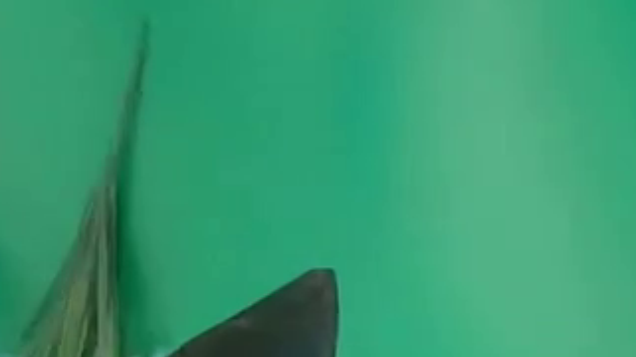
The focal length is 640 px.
(1) At what distance from the camera does the surface at (x=595, y=296) appear? No need to be exact.
Solution: 378 millimeters.
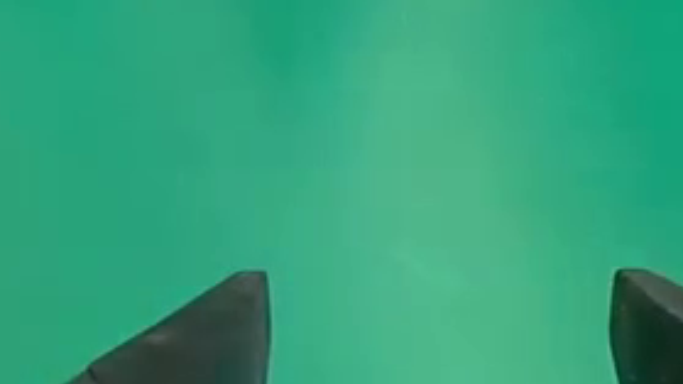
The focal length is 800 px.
(2) At what distance from the camera does the surface at (x=282, y=96) appear? No need to be exact.
Solution: 424 millimeters.
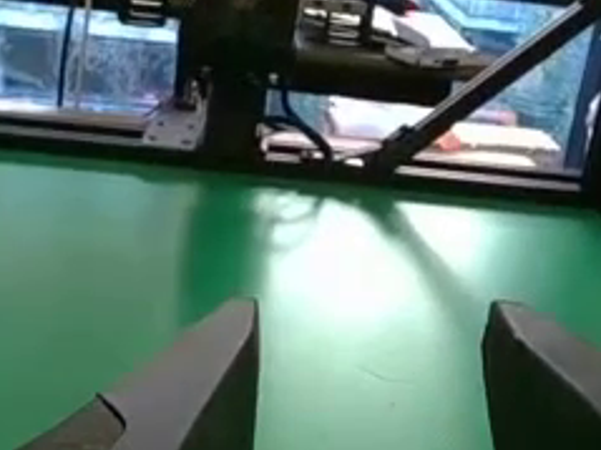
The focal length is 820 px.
(3) At what distance from the camera does the surface at (x=353, y=247) appear? No need to be exact.
Solution: 622 millimeters.
